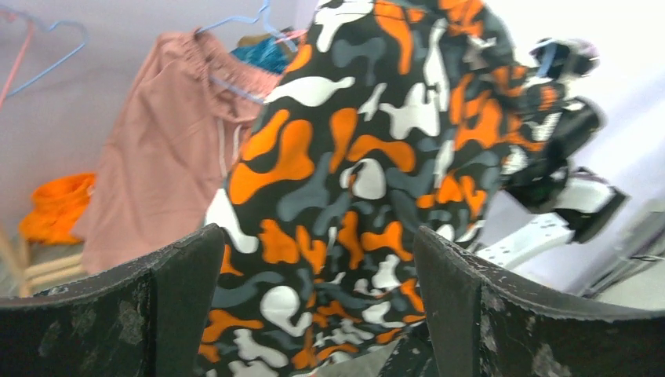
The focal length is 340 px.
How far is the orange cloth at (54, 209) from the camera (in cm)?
67.0
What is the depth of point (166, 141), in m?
0.642
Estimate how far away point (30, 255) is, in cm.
62.3
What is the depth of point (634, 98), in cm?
60.2
